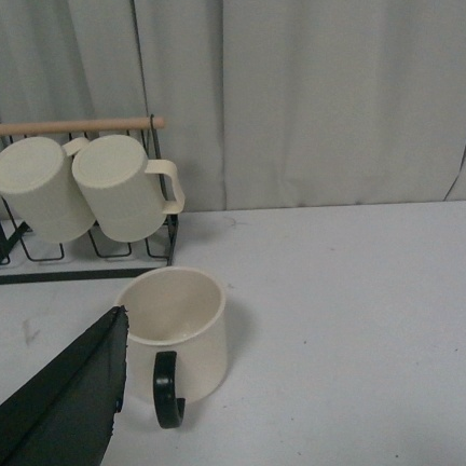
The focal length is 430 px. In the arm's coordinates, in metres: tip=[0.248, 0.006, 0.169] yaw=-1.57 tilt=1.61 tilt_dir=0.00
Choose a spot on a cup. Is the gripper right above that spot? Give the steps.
Cup: at (175, 304)
Going straight down, the gripper lands: below the picture
Offset right in the picture ~ -0.089 m
Offset up in the picture ~ 0.255 m
Picture right, in the arm's axes = (cos(yaw), sin(yaw)) = (cos(-1.57), sin(-1.57)) = (0.001, -1.000)
Picture up, in the arm's axes = (-sin(yaw), cos(yaw)) = (1.000, 0.001)
Move = offset right * picture right + offset up * picture up = -0.089 * (0.001, -1.000) + 0.255 * (1.000, 0.001) = (0.255, 0.089) m
Goal = tip + move = (0.248, 0.006) + (0.255, 0.089) = (0.503, 0.095) m
Length of the move = sqrt(0.255**2 + 0.089**2) = 0.270 m
Lined up (within 0.02 m)? 0.270 >= 0.02, so no
